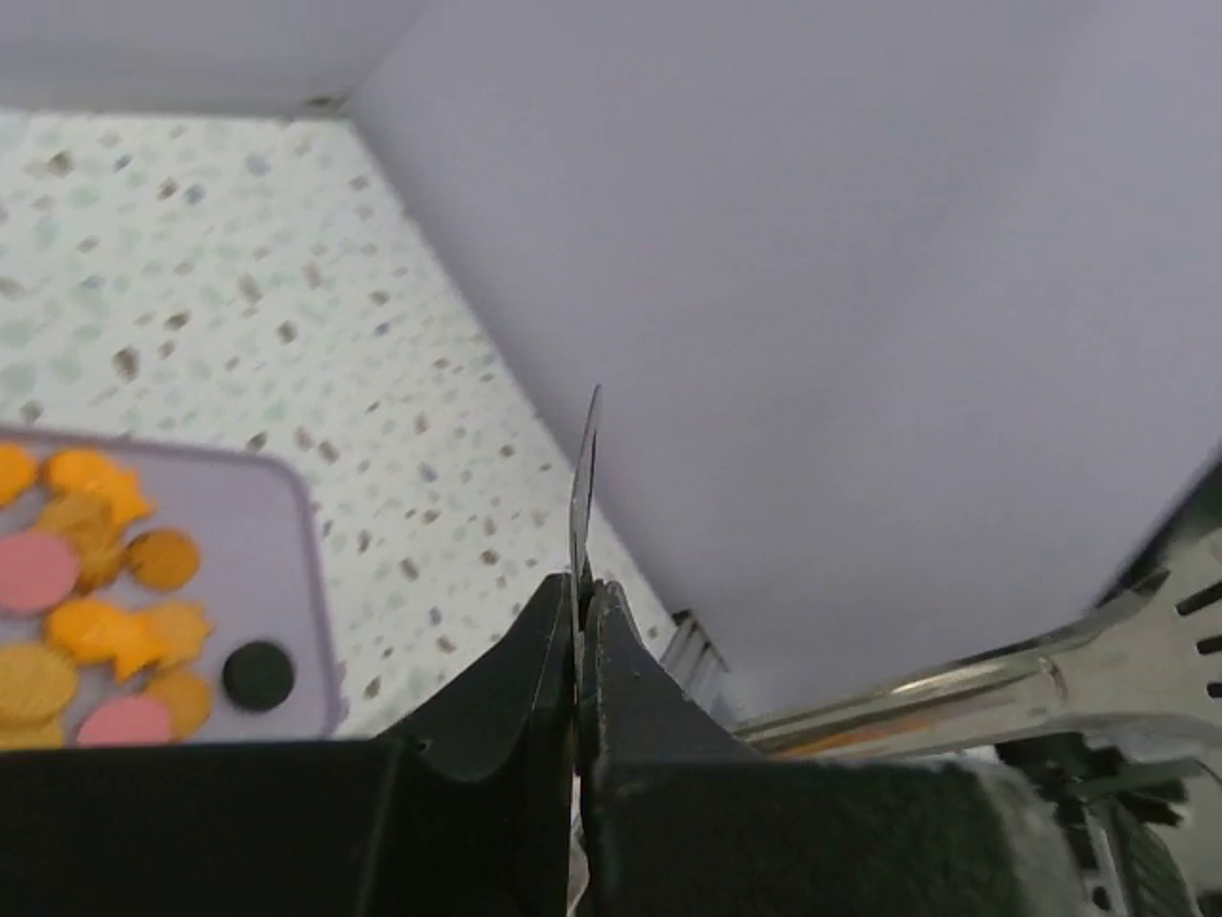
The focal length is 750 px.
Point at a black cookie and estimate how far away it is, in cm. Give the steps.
Pixel: (256, 677)
Edge pixels: (243, 645), (273, 707)
Apparent size = √((273 − 243)² + (707 − 645)²) = 69 px
True size ≈ 4.5 cm
Distance = focal length × true size / apparent size = 750 × 4.5 / 69 = 48.9 cm
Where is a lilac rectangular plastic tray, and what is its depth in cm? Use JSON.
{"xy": [243, 507], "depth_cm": 53.4}
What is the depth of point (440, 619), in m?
0.64
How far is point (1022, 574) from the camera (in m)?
0.77
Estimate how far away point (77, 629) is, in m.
0.41
